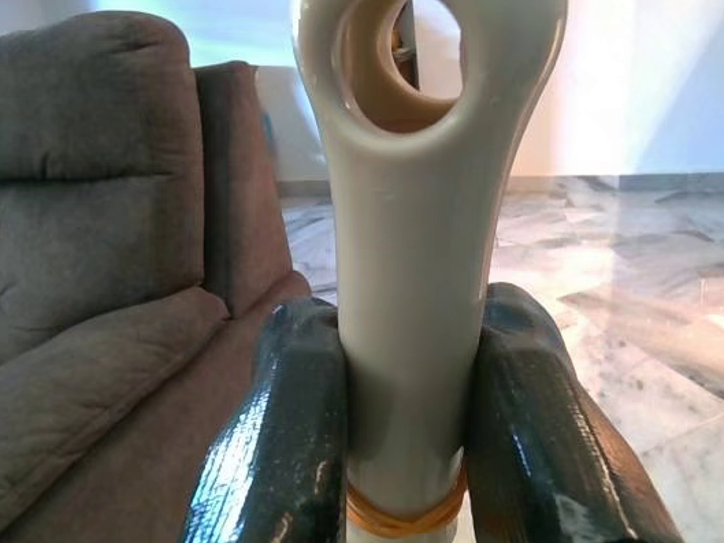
The spot at <247, 162> is at a depth of 927 mm.
The spot at <184, 130> is at a depth of 838 mm.
The cream broom handle seen at <414, 240> is at a depth of 66 mm.
The spot at <237, 170> is at a depth of 913 mm.
The spot at <433, 408> is at a depth of 80 mm.
The spot at <497, 200> is at a depth of 69 mm.
